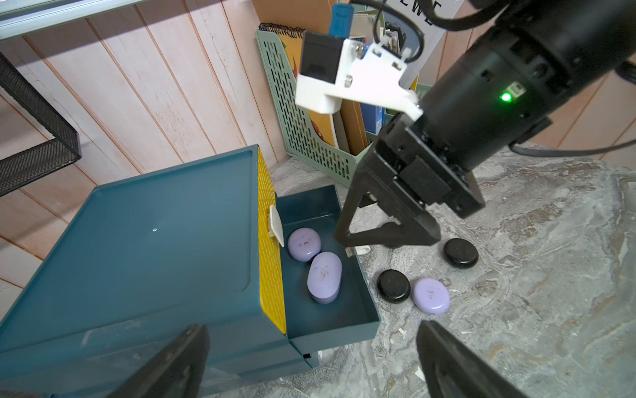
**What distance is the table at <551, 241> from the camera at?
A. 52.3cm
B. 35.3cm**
B.

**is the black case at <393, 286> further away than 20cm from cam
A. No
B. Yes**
B.

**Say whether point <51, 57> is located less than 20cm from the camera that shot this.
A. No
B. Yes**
A.

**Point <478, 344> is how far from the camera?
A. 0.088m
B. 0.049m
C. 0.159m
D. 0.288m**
D.

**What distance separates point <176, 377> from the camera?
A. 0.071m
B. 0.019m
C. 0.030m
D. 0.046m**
A.

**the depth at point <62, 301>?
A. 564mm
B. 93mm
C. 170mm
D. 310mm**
C.

